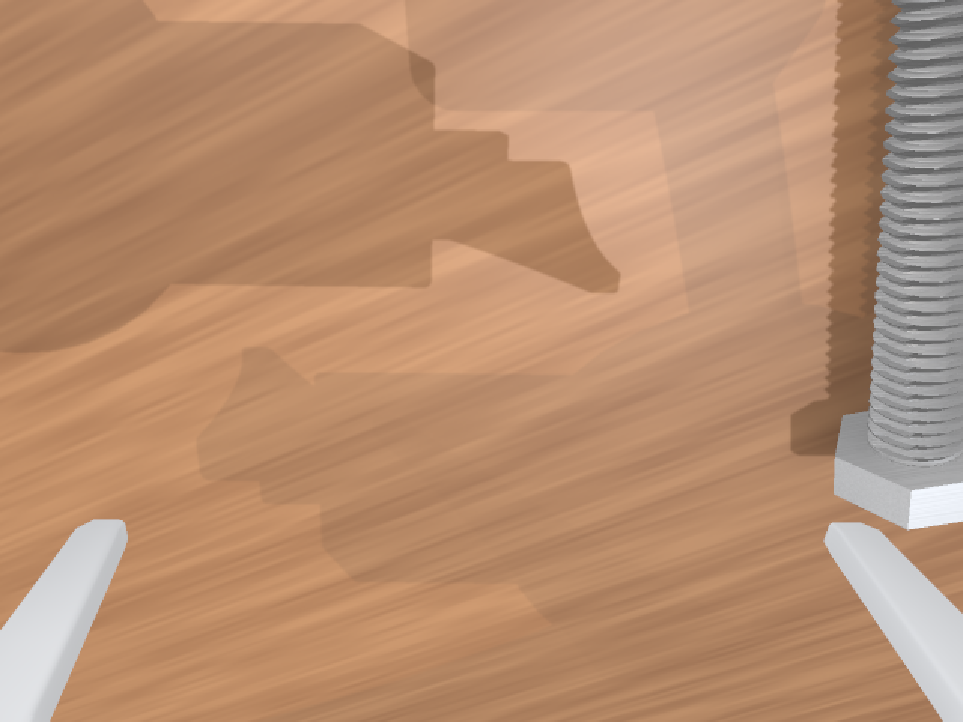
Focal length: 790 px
Depth aside, aligning with the bolt seen at [933, 269] needs a move of 7.5 centimeters to the right and 1.8 centimeters up.
My fingers reach pixel [558, 127] once I move 1.7 centimeters to the right, 3.5 centimeters up and 6.1 centimeters forward.
In its own frame, the gripper should go toward pixel [581, 295] by 2.4 centimeters to the right and 0.5 centimeters up.
Along the gripper's pointing direction, the bolt seen at [933, 269] lies ahead of the fingertips by 4.1 centimeters.
Pixel [581, 295] lies ahead of the gripper tips, along the gripper axis, by 6.0 centimeters.
